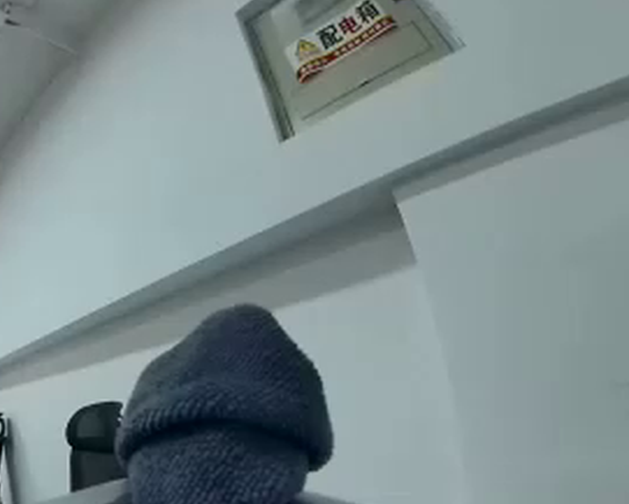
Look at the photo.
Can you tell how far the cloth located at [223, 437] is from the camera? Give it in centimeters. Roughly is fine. ~7 centimeters
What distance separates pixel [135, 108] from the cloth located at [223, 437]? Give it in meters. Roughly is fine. ~1.40 meters
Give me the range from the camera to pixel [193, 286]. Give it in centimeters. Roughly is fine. ~109 centimeters
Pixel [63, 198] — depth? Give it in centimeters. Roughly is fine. ~130 centimeters
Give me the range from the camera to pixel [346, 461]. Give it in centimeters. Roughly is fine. ~79 centimeters
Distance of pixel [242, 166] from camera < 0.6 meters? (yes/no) no
